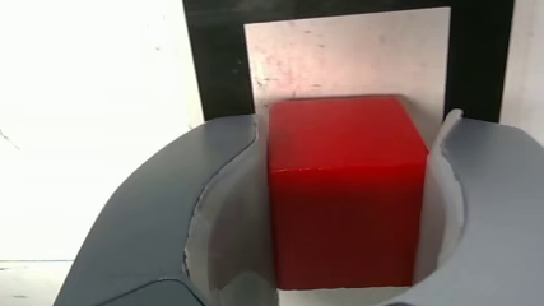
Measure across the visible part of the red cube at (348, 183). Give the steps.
True size ≈ 5.6 cm
Endpoints: (345, 99), (353, 287)
Size in pixels = √((353 − 345)² + (287 − 99)²) = 188 px
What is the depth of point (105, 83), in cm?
16.8
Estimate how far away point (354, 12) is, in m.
0.148
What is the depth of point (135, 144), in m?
0.179
